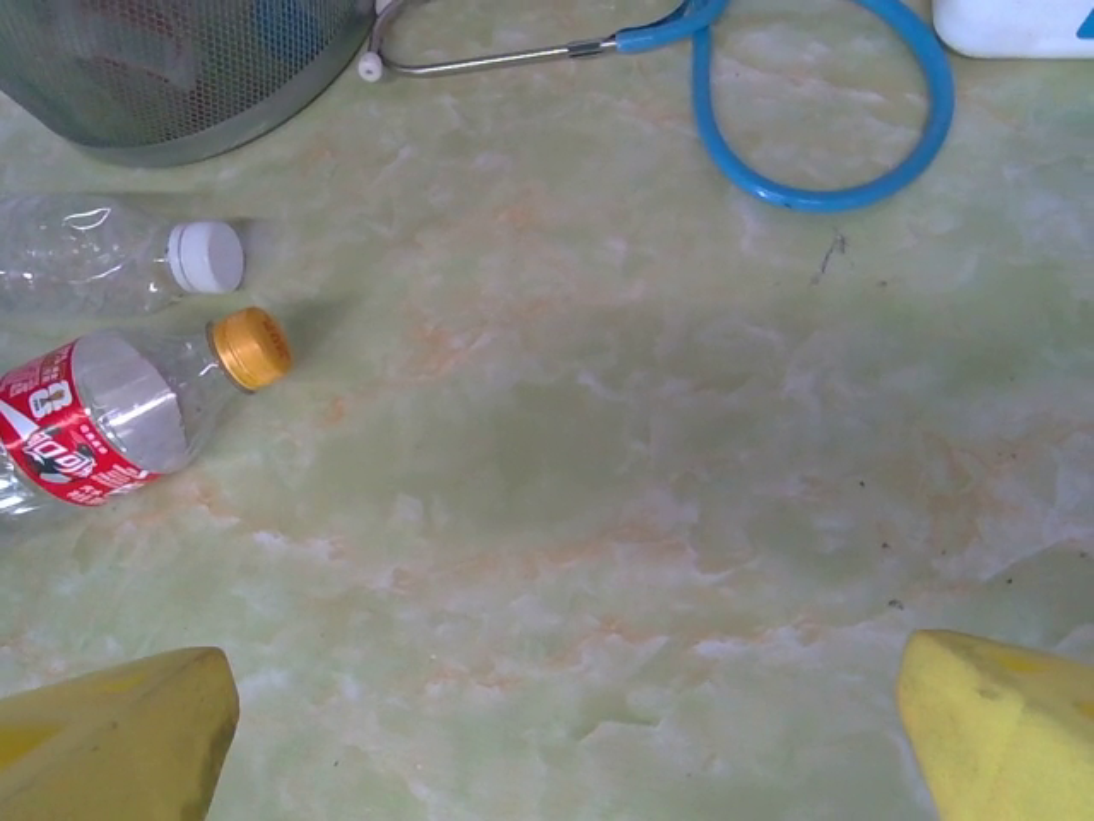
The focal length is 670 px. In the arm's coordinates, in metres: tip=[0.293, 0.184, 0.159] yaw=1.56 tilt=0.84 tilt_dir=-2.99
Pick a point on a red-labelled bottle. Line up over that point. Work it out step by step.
Red-labelled bottle: pixel (120, 411)
Going straight down, the gripper lands at: (642, 677)
Error right in the picture ≈ -0.177 m
Error up in the picture ≈ 0.093 m
Picture right, in the arm's axes = (cos(yaw), sin(yaw)) = (cos(1.56), sin(1.56)) = (0.011, 1.000)
Picture up, in the arm's axes = (-sin(yaw), cos(yaw)) = (-1.000, 0.011)
Move = error right × picture right + error up × picture up = -0.177 × (0.011, 1.000) + 0.093 × (-1.000, 0.011) = (-0.095, -0.176) m
Target = tip + move = (0.293, 0.184) + (-0.095, -0.176) = (0.198, 0.008) m
Length of the move = √((-0.095)² + (-0.176)²) = 0.200 m
Lined up to begin with (within 0.02 m)? 0.200 ≥ 0.02, so no
